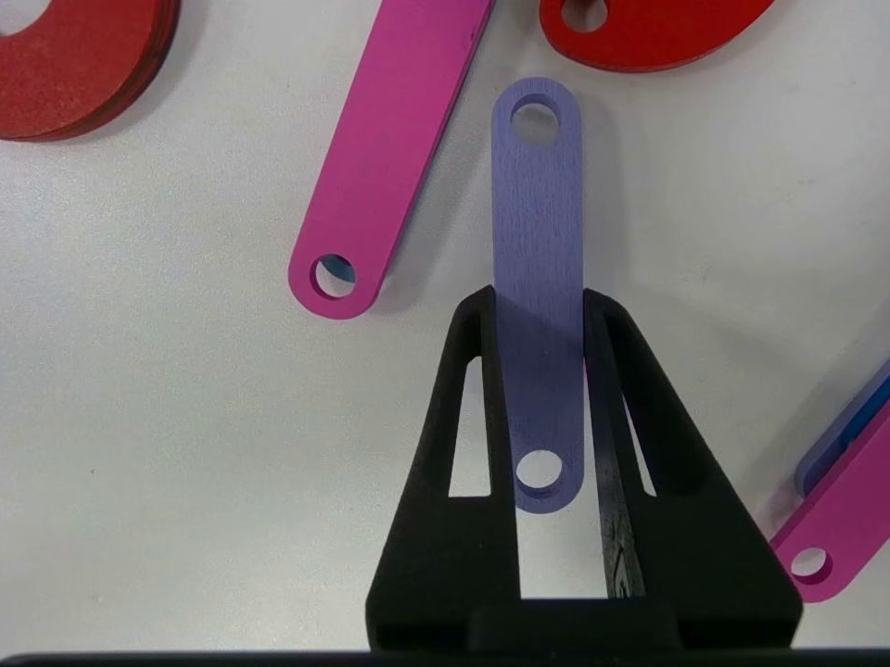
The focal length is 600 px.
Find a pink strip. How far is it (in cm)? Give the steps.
Position in the image: (399, 140)
Edges: (336, 130), (429, 167)
Size in pixels = sqrt((429 - 336)^2 + (167 - 130)^2) = 100 px
Actual size ≈ 2.0 cm
Distance from the camera = focal length * actual size / size in pixels = 600 * 2.0 / 100 = 12.0 cm
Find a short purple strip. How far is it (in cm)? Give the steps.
Position in the image: (536, 205)
Edges: (537, 77), (538, 513)
Size in pixels = sqrt((538 - 537)^2 + (513 - 77)^2) = 436 px
Actual size ≈ 8.9 cm
Distance from the camera = focal length * actual size / size in pixels = 600 * 8.9 / 436 = 12.2 cm
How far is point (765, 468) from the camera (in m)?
0.146
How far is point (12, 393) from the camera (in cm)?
14.4
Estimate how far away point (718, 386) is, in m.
0.142
